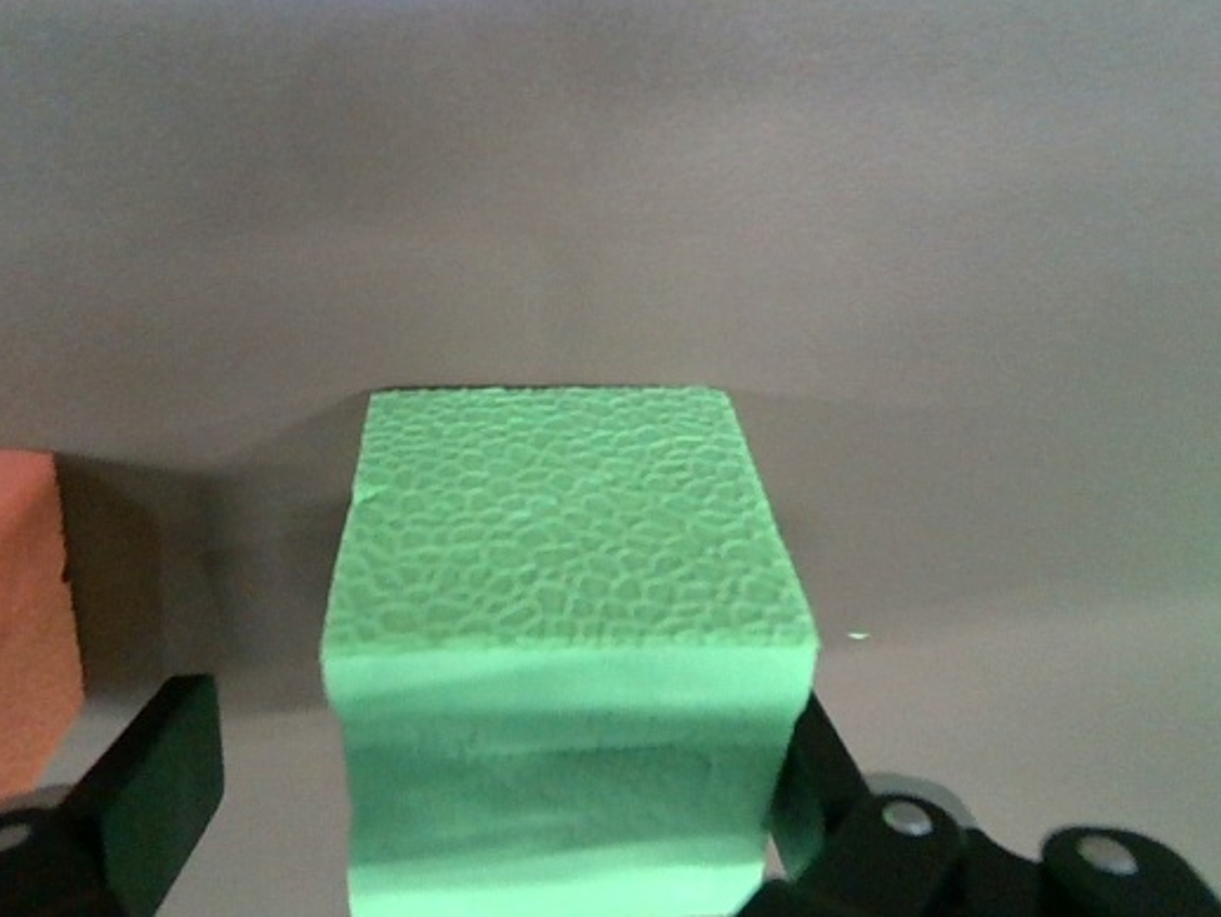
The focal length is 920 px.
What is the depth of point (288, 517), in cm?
17.1
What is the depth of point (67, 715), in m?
0.175
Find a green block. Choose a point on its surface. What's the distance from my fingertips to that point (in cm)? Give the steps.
Where the fingertips would meet: at (490, 687), depth ≈ 16.4 cm
Green block: at (569, 656), depth ≈ 11.0 cm
Ahead = object depth - fingertip depth = 11.0 - 16.4 = -5.4 cm
Right of the fingertips ≈ 1.3 cm
Down from the fingertips ≈ -2.3 cm
Distance = √(ahead² + right² + down²) = √((-5.4)² + 1.3² + (-2.3)²) = 6.0 cm
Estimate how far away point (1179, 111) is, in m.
0.135
